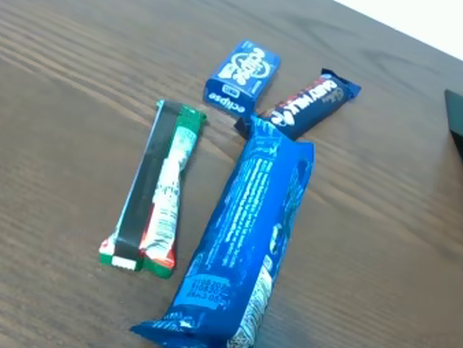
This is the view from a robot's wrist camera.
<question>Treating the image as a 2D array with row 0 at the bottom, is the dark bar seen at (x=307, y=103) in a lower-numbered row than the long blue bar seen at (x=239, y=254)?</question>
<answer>no</answer>
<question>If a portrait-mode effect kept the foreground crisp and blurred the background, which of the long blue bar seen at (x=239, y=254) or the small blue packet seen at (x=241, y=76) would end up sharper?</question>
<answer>the long blue bar</answer>
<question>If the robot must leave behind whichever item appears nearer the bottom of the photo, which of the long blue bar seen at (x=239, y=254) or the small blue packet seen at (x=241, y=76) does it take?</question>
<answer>the small blue packet</answer>
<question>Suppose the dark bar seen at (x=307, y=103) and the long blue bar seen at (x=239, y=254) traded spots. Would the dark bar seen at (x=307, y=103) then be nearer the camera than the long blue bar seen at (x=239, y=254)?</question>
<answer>yes</answer>
